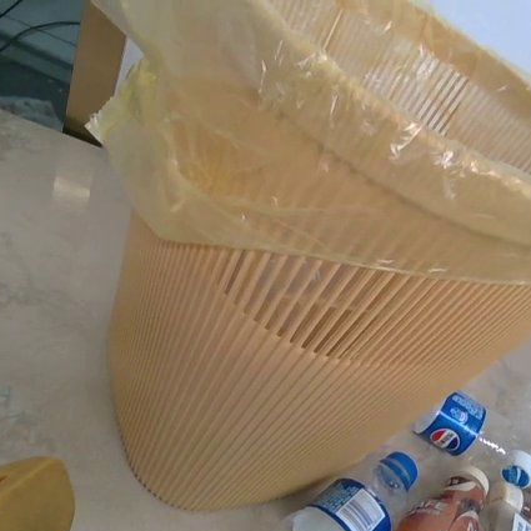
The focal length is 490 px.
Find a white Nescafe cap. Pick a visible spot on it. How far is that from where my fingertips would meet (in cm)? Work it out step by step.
Where the fingertips would meet: pixel (309, 474), depth ≈ 9.4 cm
White Nescafe cap: pixel (505, 492), depth ≈ 44.8 cm
Forward = object depth - fingertip depth = 44.8 - 9.4 = 35.4 cm
Right of the fingertips ≈ 18.5 cm
Down from the fingertips ≈ 14.8 cm
Straight-line distance = sqrt(forward^2 + right^2 + down^2) = sqrt(35.4^2 + 18.5^2 + 14.8^2) = 42.6 cm
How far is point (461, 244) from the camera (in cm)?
15.8
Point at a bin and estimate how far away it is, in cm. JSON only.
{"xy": [372, 206], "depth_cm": 14.7}
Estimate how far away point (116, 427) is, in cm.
35.3
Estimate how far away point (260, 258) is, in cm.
18.1
